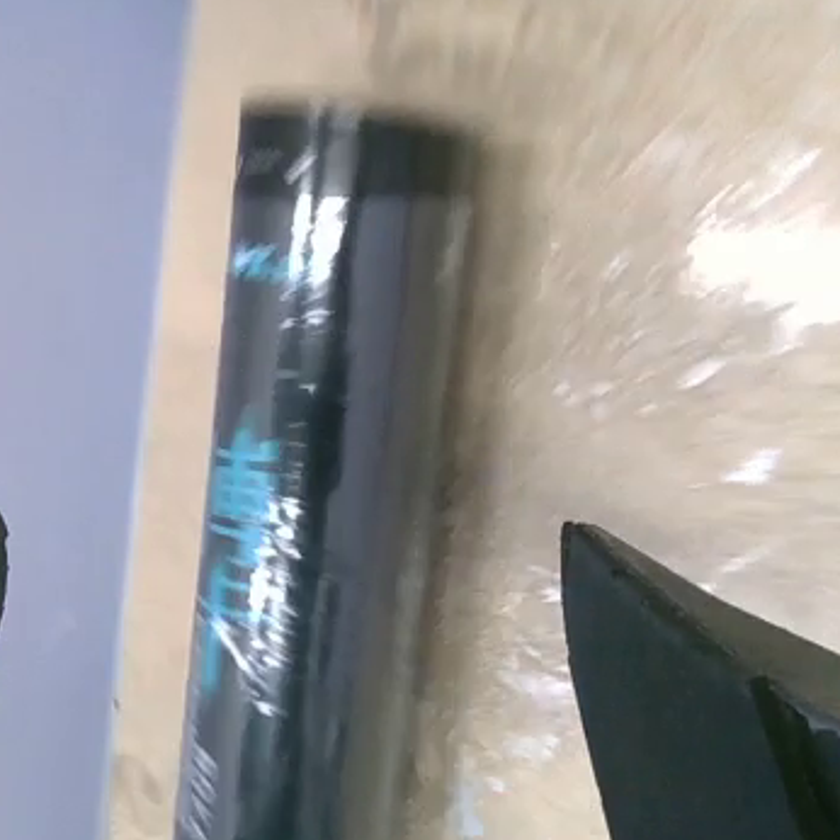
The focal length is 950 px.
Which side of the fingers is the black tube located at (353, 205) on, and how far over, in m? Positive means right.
0.014
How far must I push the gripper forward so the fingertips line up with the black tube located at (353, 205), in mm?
110
